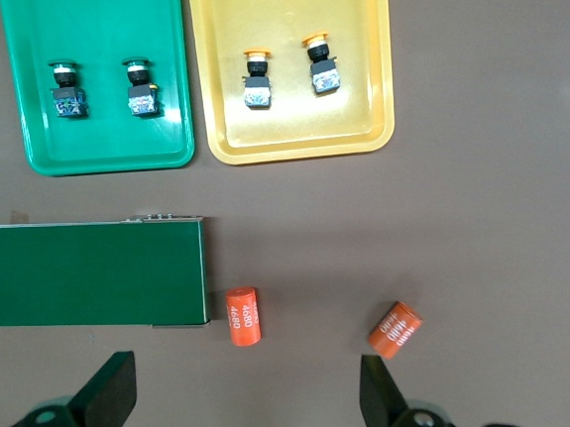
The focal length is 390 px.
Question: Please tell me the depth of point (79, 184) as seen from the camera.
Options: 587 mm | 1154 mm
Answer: 587 mm

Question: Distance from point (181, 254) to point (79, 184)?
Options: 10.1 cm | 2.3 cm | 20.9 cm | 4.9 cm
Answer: 20.9 cm

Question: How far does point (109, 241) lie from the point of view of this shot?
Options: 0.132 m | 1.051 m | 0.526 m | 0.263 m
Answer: 0.526 m

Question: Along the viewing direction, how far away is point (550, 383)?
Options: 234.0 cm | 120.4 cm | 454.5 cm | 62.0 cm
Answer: 62.0 cm

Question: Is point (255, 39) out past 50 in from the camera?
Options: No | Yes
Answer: No

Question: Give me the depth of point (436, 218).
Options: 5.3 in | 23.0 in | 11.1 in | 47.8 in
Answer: 23.0 in

